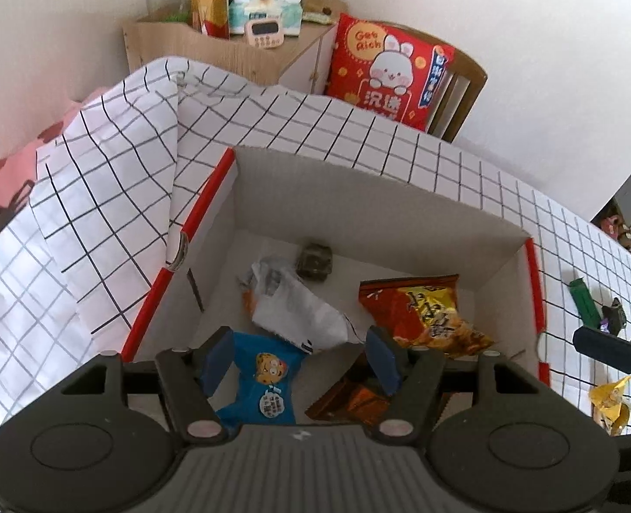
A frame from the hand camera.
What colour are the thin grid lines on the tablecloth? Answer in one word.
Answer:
Black
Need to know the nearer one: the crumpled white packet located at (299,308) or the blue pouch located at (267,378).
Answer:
The closer one is the blue pouch.
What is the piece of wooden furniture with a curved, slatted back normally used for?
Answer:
Sitting on
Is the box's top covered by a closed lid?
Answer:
No, it is open
